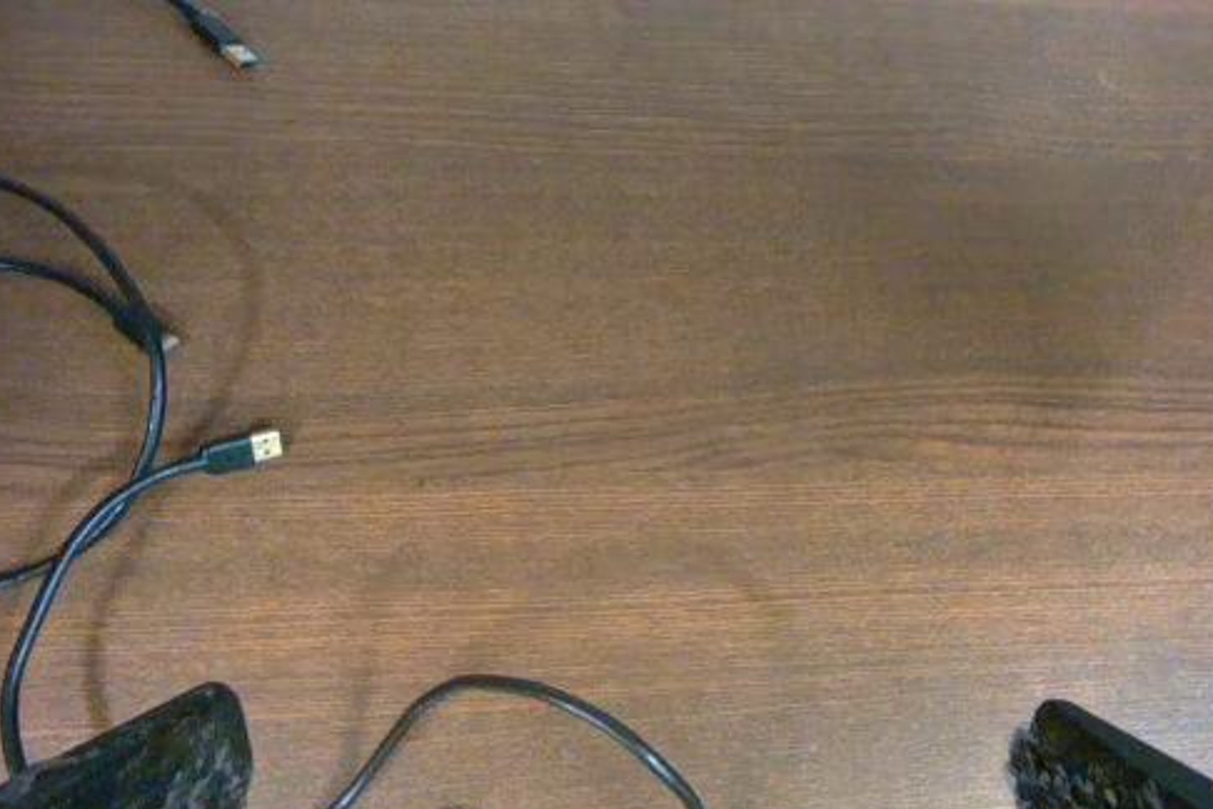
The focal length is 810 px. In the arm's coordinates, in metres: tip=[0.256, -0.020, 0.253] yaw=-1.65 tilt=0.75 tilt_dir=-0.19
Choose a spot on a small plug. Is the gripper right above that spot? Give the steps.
Small plug: pixel (235, 453)
Going straight down, the gripper lands at: (587, 704)
Gap right in the image ≈ -0.156 m
Gap up in the image ≈ 0.103 m
Image right, in the arm's axes = (cos(yaw), sin(yaw)) = (cos(-1.65), sin(-1.65)) = (-0.079, -0.997)
Image up, in the arm's axes = (-sin(yaw), cos(yaw)) = (0.997, -0.079)
Move = gap right × image right + gap up × image up = -0.156 × (-0.079, -0.997) + 0.103 × (0.997, -0.079) = (0.115, 0.147) m
Target = tip + move = (0.256, -0.020) + (0.115, 0.147) = (0.371, 0.127) m
Length of the move = √(0.115² + 0.147²) = 0.187 m
Lined up (within 0.02 m)? 0.187 ≥ 0.02, so no
